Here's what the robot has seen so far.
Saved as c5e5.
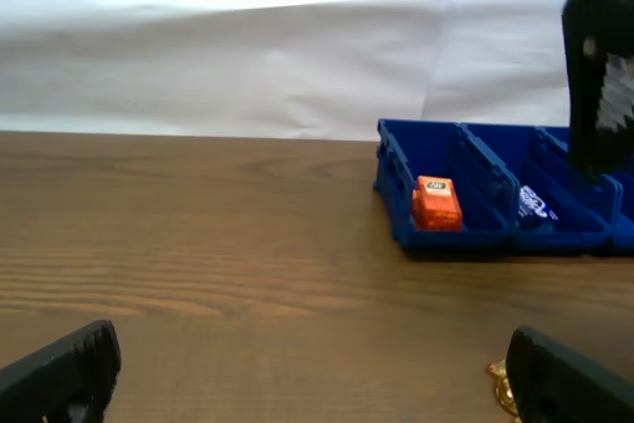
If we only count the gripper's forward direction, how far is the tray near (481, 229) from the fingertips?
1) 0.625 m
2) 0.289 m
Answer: 2
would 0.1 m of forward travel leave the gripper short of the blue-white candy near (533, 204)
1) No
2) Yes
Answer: 2
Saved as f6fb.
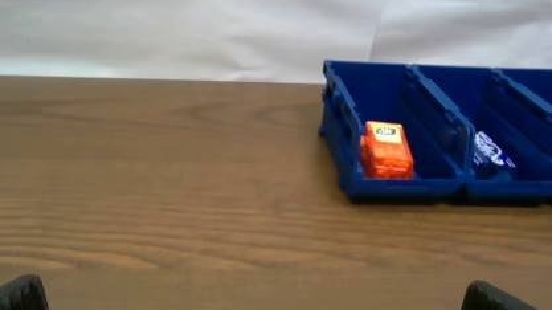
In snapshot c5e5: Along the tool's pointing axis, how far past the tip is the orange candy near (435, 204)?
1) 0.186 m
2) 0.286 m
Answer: 2
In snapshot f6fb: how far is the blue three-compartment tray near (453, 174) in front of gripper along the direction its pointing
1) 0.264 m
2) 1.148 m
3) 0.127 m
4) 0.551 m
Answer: 1
